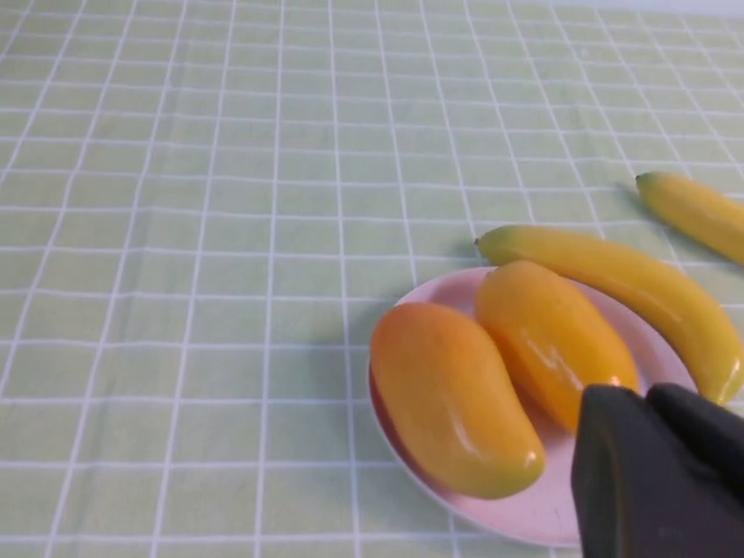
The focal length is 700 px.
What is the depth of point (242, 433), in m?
0.380
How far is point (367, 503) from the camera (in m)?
0.357
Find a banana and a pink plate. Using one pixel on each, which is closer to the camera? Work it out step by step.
Banana: pixel (686, 204), depth ~ 50.6 cm
Pink plate: pixel (538, 516), depth ~ 35.5 cm
Depths: 35.5 < 50.6
Answer: pink plate
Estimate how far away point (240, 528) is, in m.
0.344
